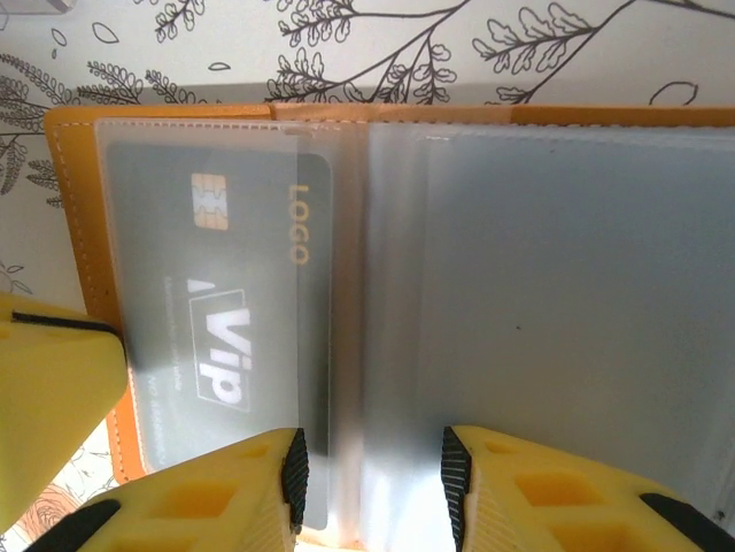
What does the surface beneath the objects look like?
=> It is a white surface printed with dark line drawings of leafy branches.
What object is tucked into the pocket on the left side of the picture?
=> It is a dark card with a gold chip, tucked inside a clear pocket.
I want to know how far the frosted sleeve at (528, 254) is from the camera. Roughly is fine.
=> 8 centimeters.
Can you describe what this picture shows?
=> A gripper with yellow fingers is positioned over an open orange-edged holder with clear pockets, one of which contains a card, on a leaf-patterned surface.
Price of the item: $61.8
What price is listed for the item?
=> $61.8
